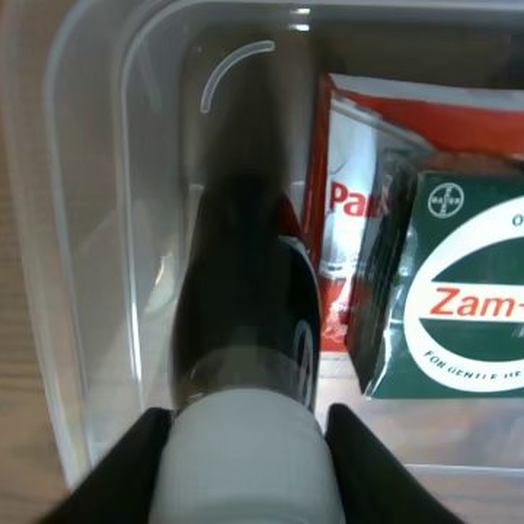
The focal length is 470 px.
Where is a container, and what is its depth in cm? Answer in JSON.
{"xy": [122, 121], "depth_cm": 16.2}
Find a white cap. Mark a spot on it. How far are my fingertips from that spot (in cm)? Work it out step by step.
Where the fingertips would meet: pixel (229, 430), depth ≈ 9.5 cm
White cap: pixel (246, 473), depth ≈ 7.0 cm
Ahead = object depth - fingertip depth = 7.0 - 9.5 = -2.5 cm
Right of the fingertips ≈ 0.3 cm
Down from the fingertips ≈ -0.2 cm
Straight-line distance = √(ahead² + right² + down²) = √((-2.5)² + 0.3² + (-0.2)²) = 2.5 cm
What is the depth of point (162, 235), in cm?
18.1
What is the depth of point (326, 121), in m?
0.13
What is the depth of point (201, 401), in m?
0.08
